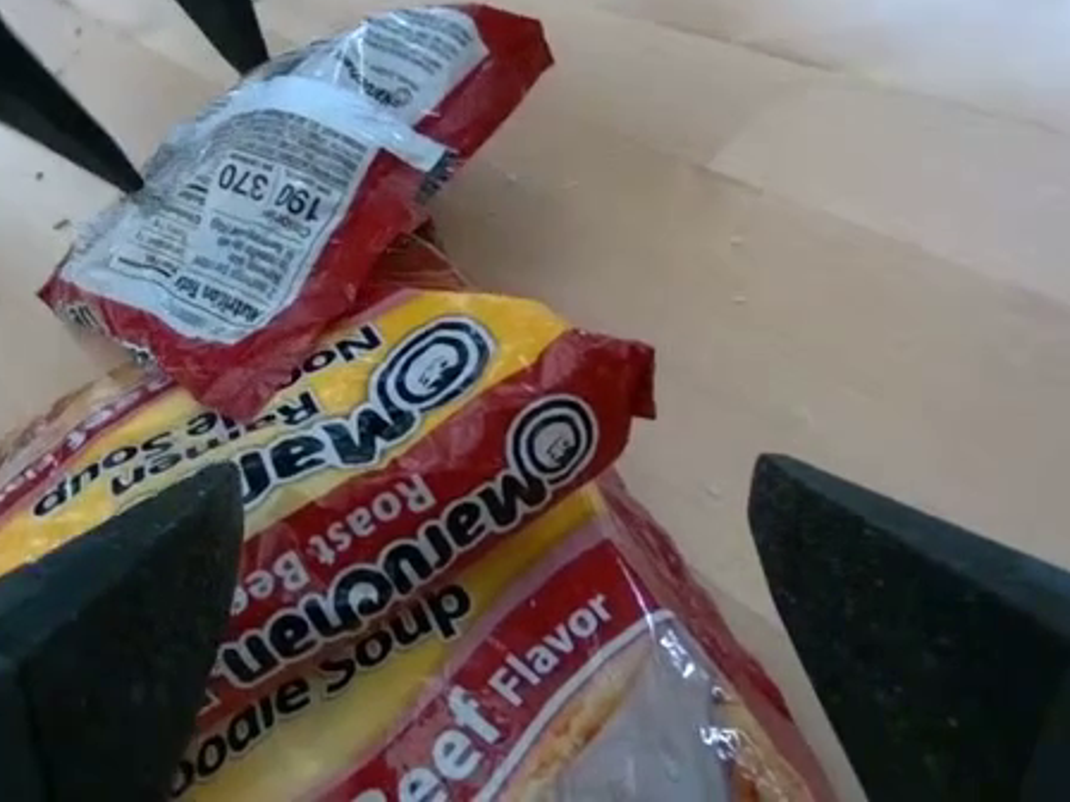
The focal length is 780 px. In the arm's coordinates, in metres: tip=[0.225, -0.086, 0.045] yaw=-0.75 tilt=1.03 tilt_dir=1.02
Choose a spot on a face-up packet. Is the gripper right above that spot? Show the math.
Face-up packet: pixel (354, 480)
Where the gripper would land: (501, 510)
Gap right in the picture: about -0.020 m
Gap up in the picture: about 0.006 m
Picture right, in the arm's axes = (cos(yaw), sin(yaw)) = (cos(-0.75), sin(-0.75)) = (0.732, -0.682)
Picture up, in the arm's axes = (-sin(yaw), cos(yaw)) = (0.682, 0.732)
Move = gap right * picture right + gap up * picture up = -0.020 * (0.732, -0.682) + 0.006 * (0.682, 0.732) = (-0.011, 0.018) m
New position = tip + move = (0.225, -0.086) + (-0.011, 0.018) = (0.214, -0.068) m
Distance to move = sqrt((-0.011)^2 + 0.018^2) = 0.021 m
Lined up (within 0.02 m)? 0.021 >= 0.02, so no
